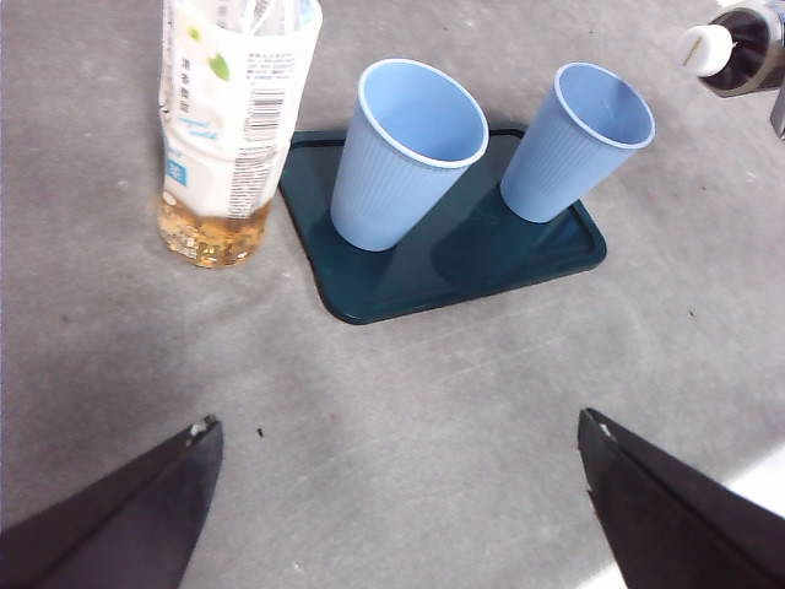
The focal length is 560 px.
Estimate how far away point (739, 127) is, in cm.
70.8
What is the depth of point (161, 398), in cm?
30.2
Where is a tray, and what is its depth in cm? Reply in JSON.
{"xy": [472, 248], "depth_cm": 43.4}
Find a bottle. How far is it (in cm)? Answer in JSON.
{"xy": [236, 64], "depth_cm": 22.4}
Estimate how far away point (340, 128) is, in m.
0.45
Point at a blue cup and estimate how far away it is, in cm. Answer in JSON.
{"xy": [570, 147], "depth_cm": 39.8}
